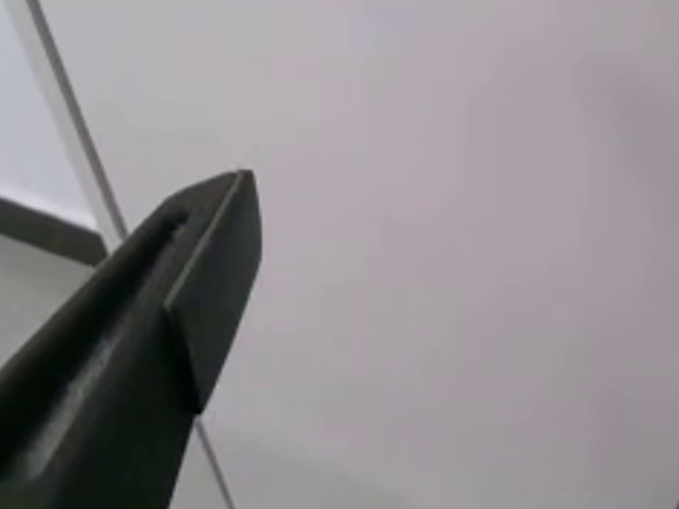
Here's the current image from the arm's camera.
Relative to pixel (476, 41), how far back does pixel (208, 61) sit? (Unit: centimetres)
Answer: Around 5.6 cm.
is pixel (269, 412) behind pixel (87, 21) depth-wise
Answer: Yes.
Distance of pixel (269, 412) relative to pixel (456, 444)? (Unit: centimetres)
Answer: Around 11.2 cm.
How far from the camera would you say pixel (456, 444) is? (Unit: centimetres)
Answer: Around 47.1 cm.
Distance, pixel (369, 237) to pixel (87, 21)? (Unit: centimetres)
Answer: Around 12.1 cm.
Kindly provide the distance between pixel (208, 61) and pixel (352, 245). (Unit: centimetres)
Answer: Around 9.1 cm.
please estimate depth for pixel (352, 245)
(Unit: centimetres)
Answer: Around 37.5 cm.
